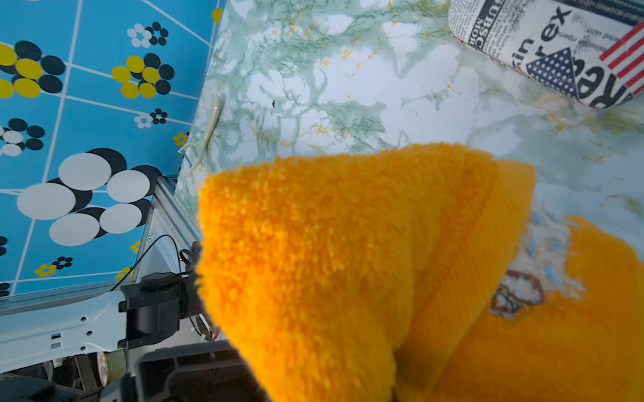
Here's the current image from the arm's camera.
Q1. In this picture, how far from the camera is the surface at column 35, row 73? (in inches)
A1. ~18.7in

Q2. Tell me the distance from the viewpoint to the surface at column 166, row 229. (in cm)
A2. ~65.2cm

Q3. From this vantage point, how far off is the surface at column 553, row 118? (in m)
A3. ~0.233m

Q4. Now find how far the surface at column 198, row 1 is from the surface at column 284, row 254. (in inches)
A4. ~25.6in

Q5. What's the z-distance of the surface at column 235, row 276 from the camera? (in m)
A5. ~0.064m

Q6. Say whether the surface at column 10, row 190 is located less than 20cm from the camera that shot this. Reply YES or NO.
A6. NO

